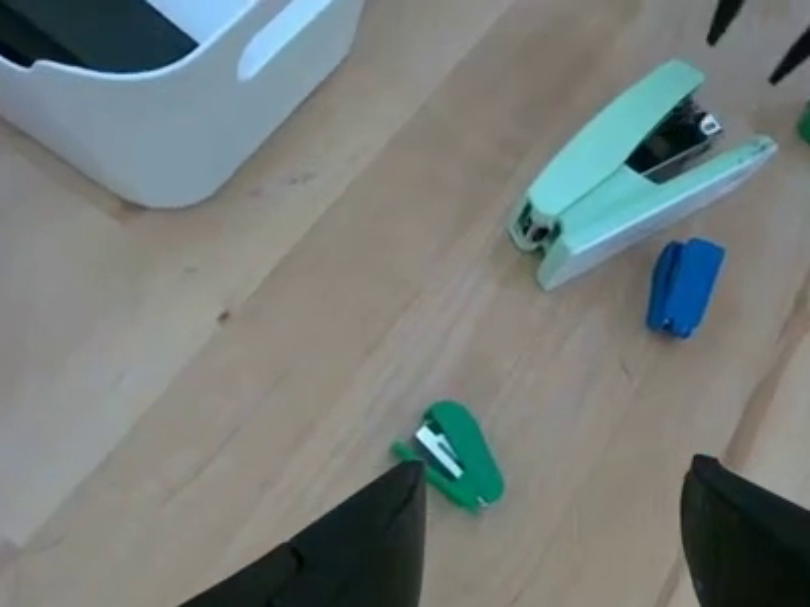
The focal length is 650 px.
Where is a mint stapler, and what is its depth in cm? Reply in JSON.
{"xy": [630, 177], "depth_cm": 26.0}
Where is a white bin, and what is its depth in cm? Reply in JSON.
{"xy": [159, 129], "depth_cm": 18.1}
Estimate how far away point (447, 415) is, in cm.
22.2
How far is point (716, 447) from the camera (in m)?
0.27
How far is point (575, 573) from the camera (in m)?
0.24
